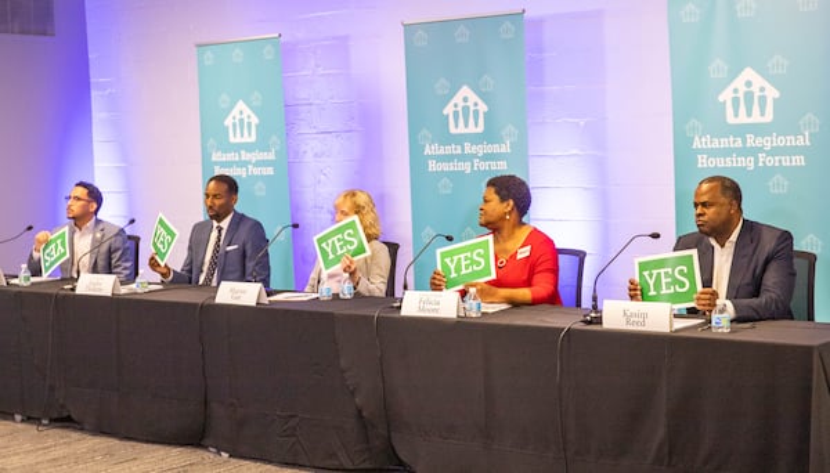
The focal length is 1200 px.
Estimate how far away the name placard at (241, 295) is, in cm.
450.0
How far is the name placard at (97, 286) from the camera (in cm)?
496.5
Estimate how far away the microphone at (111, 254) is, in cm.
568.4
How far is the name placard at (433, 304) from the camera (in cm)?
396.7
